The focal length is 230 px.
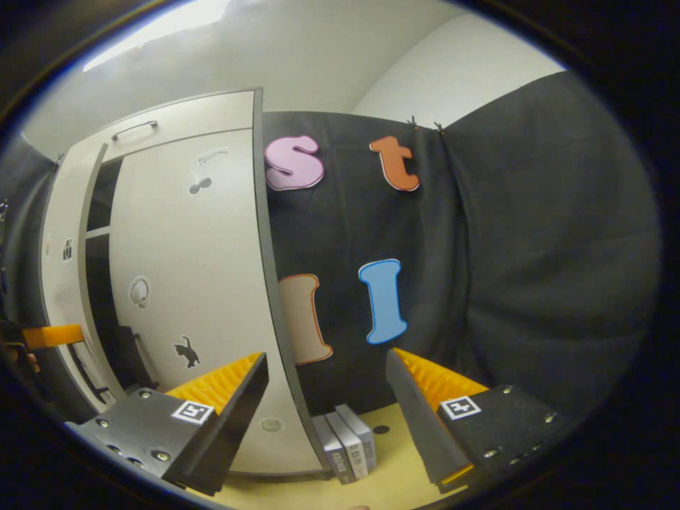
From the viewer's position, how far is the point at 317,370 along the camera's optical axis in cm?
60.2

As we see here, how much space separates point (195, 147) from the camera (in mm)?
275

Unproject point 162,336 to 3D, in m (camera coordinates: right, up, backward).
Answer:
(-0.239, -0.125, -0.221)

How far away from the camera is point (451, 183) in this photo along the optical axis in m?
0.846

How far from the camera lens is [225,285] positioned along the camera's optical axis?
0.263 metres

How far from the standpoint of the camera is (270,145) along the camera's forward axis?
0.644 m

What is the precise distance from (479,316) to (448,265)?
27.4cm

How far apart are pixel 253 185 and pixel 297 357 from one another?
0.535m

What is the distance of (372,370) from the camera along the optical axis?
65.7 centimetres

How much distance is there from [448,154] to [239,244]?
3.361 feet

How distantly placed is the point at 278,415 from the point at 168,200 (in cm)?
40.0

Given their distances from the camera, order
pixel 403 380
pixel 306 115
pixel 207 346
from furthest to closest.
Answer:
1. pixel 306 115
2. pixel 207 346
3. pixel 403 380

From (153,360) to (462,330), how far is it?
99.3 cm

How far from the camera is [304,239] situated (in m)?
0.639

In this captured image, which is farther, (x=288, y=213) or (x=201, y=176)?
(x=288, y=213)

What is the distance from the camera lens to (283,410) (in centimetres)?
26.0

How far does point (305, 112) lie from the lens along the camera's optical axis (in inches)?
28.30

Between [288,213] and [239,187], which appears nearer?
[239,187]

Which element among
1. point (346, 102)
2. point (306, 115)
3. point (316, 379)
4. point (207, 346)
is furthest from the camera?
point (346, 102)

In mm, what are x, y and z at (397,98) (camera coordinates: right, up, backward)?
(482, 1420, -1375)

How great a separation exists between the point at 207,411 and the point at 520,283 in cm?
88.1

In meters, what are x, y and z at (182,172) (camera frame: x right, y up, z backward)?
(-0.234, 0.144, -0.262)
